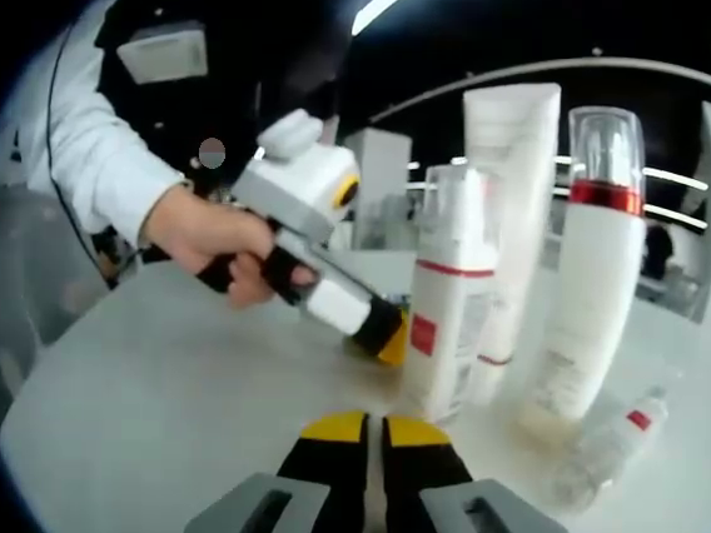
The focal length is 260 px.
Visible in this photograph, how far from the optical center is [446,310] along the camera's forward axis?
0.314ft

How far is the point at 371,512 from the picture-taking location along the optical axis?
64 mm

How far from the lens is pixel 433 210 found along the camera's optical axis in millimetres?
103

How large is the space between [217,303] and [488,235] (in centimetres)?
27.5

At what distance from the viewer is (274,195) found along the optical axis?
14.7 centimetres

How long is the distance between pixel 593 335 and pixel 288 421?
147 millimetres

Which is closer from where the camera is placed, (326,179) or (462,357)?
(462,357)

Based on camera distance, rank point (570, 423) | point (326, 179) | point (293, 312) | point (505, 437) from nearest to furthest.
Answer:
point (570, 423)
point (505, 437)
point (326, 179)
point (293, 312)

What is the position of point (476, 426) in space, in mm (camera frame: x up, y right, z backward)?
(-82, 62, -109)

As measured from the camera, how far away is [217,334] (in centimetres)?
19.6

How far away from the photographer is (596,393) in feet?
0.24

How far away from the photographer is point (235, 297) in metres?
0.18

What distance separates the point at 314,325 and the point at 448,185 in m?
0.17

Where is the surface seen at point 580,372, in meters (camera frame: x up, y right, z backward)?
(-0.044, 0.097, -0.077)

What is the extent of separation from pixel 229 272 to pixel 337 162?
0.10 metres

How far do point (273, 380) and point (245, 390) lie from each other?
0.02m

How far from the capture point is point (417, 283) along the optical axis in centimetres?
11.0

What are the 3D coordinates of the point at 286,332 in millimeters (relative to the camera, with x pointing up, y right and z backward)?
(-54, -59, -213)

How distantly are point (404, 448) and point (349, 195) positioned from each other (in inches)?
6.22

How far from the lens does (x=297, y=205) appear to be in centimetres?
14.5

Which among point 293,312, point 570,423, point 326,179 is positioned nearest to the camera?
point 570,423

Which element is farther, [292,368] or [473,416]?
[292,368]

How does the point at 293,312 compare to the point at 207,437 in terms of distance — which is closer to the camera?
the point at 207,437
